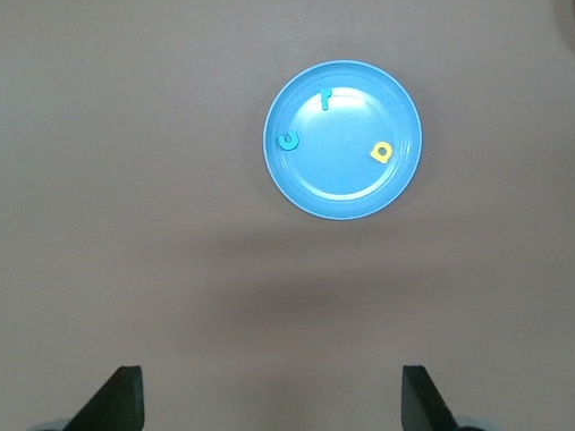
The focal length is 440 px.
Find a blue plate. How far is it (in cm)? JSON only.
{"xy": [341, 135], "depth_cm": 56.6}
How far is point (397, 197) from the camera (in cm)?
58.5
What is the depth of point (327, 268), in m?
0.603
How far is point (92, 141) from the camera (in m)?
0.578
